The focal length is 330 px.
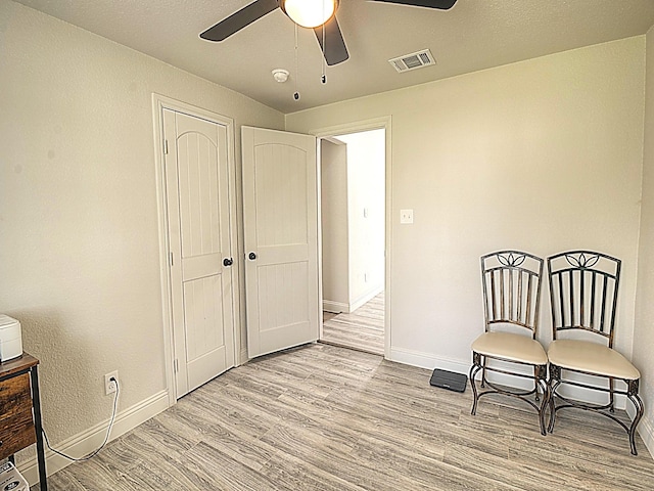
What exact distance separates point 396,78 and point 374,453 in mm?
2638

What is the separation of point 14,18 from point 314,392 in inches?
111

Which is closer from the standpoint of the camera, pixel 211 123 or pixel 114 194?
pixel 114 194

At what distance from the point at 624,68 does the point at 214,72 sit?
276 centimetres

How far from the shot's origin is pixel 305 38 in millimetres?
2037

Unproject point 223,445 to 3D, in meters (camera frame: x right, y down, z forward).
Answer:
(-0.62, 1.19, 1.98)

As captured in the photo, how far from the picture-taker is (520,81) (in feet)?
7.85

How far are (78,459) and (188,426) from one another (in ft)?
1.91

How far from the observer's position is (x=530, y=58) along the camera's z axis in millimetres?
2332

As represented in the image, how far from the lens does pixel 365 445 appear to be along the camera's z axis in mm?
1963

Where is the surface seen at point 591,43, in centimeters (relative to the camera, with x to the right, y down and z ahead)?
(169, -129, 213)

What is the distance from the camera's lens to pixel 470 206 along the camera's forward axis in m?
2.63

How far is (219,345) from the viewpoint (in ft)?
9.29

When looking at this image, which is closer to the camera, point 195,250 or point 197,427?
point 197,427

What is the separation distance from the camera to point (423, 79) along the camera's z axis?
2.67m

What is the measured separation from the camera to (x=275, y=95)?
2996mm

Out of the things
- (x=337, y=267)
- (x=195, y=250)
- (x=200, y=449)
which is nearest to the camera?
(x=200, y=449)

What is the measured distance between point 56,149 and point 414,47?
7.20 feet

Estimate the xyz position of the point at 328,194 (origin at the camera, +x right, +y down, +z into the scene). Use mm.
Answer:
(21, -702, 4609)

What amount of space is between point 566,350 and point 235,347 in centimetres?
251

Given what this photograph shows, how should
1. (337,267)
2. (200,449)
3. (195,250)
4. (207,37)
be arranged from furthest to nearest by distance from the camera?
(337,267)
(195,250)
(200,449)
(207,37)

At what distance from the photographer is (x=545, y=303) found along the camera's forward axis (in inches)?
95.1

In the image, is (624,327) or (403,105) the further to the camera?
(403,105)
